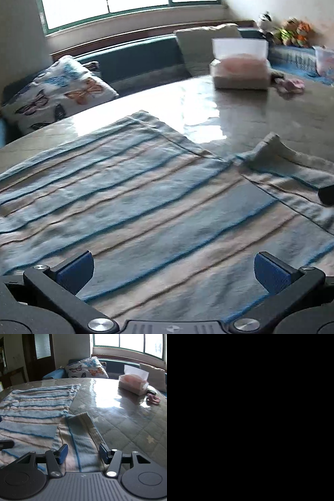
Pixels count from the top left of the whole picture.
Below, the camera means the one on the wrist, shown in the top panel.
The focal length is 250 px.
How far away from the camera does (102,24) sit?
2.16 metres

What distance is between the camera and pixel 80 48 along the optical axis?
1.96 m

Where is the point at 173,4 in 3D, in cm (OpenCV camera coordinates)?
(5.4, -188.4, 245.1)

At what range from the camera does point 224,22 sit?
7.989ft

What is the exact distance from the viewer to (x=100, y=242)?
0.691 ft

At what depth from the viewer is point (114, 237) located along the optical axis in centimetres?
21.3

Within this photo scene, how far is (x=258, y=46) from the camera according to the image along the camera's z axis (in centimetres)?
48.5

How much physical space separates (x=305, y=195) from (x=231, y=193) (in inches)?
2.85

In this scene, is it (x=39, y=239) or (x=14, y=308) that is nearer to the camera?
(x=14, y=308)

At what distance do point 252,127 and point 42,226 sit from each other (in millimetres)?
305

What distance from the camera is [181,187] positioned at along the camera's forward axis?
25.5cm

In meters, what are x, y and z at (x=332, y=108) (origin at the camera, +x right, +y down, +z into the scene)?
(0.309, -0.119, 0.389)

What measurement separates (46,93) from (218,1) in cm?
245.5

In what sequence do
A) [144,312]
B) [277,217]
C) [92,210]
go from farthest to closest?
[92,210], [277,217], [144,312]

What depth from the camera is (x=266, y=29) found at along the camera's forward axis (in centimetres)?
210.3

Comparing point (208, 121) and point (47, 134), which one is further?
point (47, 134)

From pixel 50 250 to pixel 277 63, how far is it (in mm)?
2408

